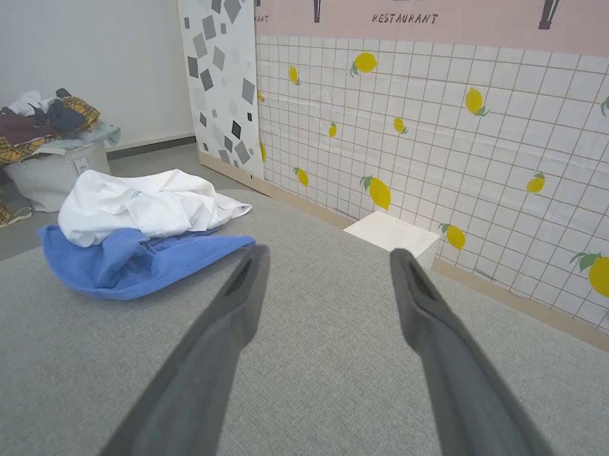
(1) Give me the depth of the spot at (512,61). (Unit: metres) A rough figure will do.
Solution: 0.62 m.
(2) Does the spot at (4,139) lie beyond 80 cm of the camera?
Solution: Yep.
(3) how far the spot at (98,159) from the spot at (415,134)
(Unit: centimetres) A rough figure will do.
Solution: 126 cm.
